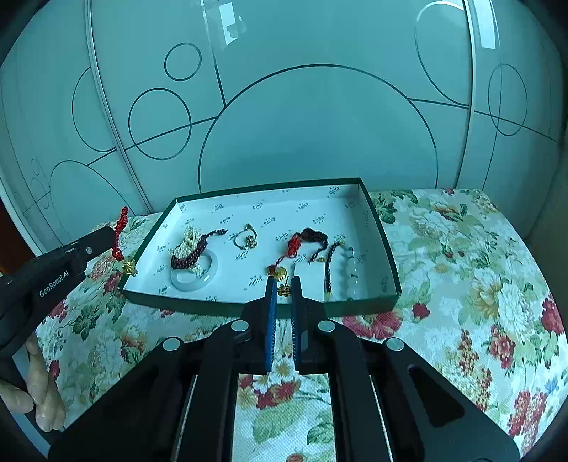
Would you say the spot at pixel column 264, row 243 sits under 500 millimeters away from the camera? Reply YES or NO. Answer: YES
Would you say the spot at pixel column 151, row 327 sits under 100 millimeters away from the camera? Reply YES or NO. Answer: NO
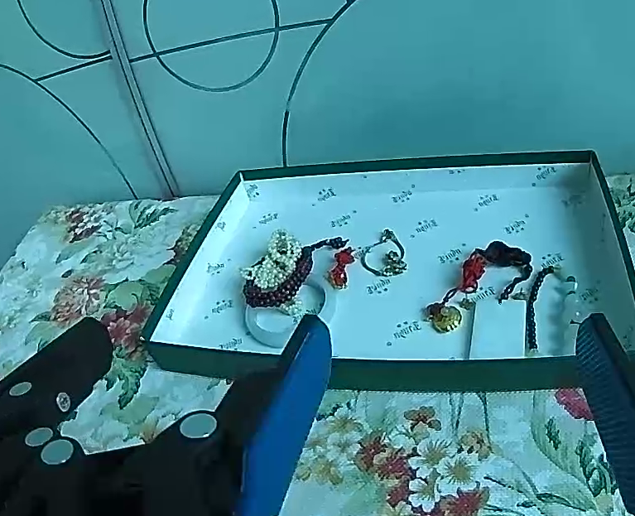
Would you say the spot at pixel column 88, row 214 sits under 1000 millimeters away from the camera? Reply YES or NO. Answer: YES
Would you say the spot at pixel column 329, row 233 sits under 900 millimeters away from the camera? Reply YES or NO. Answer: YES
